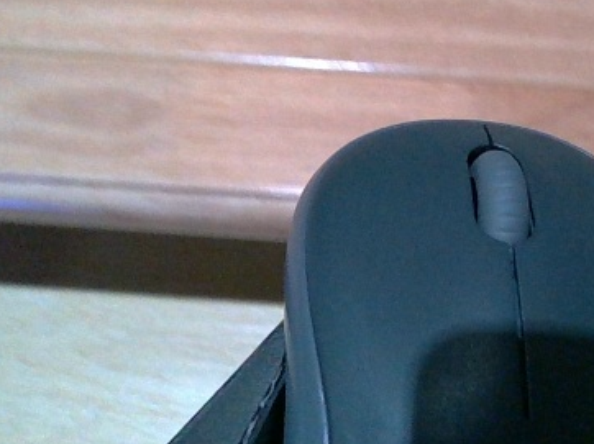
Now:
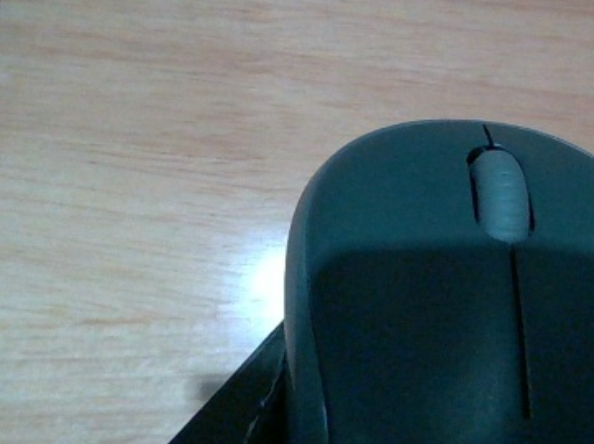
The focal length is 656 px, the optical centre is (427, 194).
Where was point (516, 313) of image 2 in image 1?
moved
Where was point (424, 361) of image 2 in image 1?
moved
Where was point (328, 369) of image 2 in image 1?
on the gripper
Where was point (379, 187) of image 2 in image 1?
moved
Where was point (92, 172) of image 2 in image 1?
out of view
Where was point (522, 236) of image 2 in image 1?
moved
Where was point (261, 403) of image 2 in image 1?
on the gripper
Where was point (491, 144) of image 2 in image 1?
on the gripper
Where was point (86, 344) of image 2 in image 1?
out of view
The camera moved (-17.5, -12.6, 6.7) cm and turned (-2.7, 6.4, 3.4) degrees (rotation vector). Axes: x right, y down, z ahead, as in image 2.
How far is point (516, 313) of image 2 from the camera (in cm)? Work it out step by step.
Same point in image 1: it moved, so can't triangulate
Depth by eye ≈ 8.2 cm
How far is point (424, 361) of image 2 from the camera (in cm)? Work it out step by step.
Same point in image 1: it moved, so can't triangulate
Depth by eye ≈ 7.8 cm
